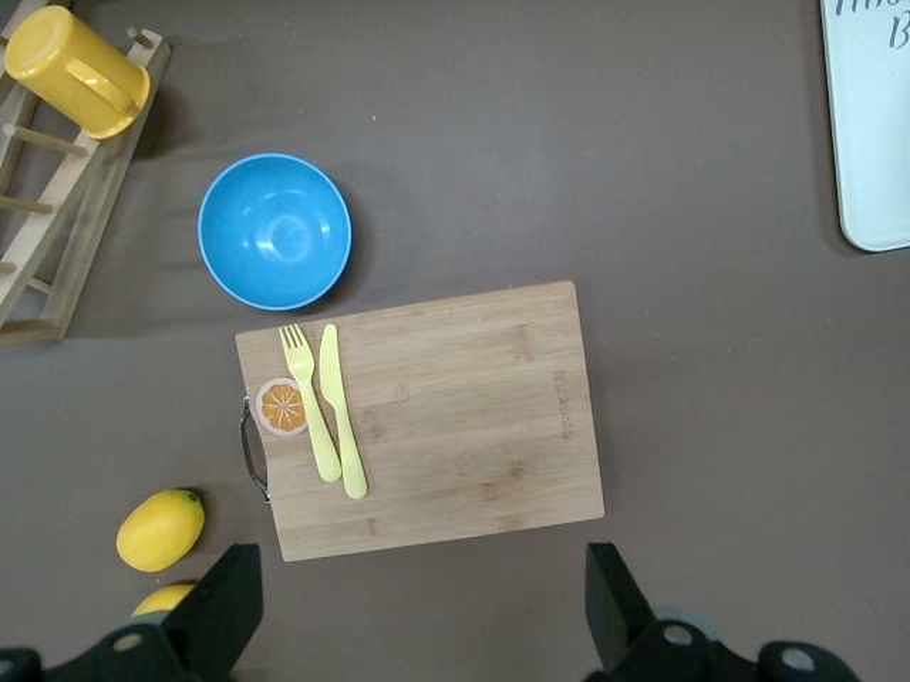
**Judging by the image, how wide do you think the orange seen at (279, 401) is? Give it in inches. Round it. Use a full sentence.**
To fit around the orange seen at (279, 401), the fingers should spread 2 inches.

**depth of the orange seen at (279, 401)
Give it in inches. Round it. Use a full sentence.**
The camera's distance to the orange seen at (279, 401) comes out to 21 inches.

